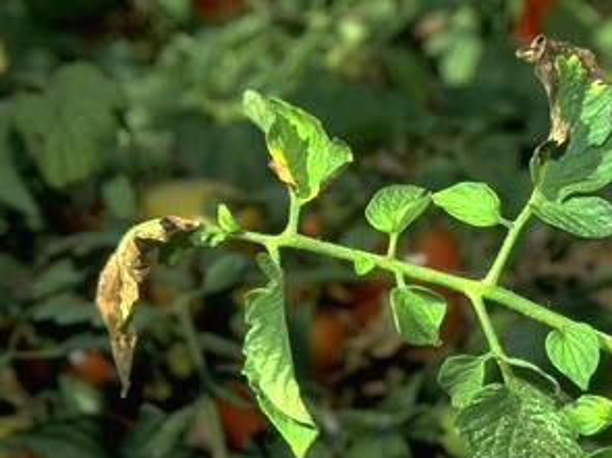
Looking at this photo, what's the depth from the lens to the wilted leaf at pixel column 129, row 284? roughly 97.7 centimetres
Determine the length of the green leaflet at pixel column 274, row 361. roughly 7.3 centimetres
